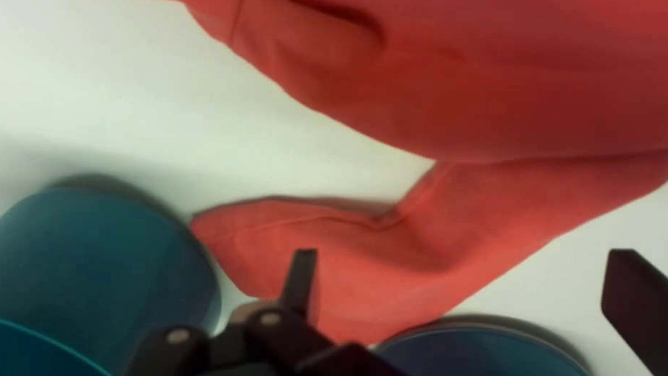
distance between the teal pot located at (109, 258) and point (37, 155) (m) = 0.066
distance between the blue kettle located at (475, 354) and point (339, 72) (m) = 0.146
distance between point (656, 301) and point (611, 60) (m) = 0.071
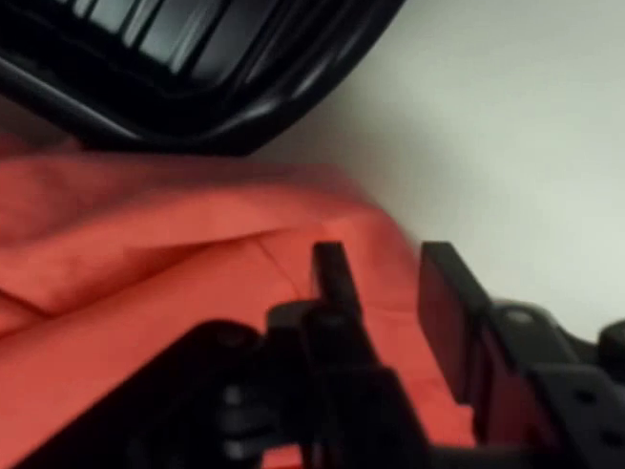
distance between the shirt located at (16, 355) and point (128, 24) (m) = 0.106
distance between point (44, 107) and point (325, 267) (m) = 0.104
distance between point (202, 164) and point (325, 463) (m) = 0.123
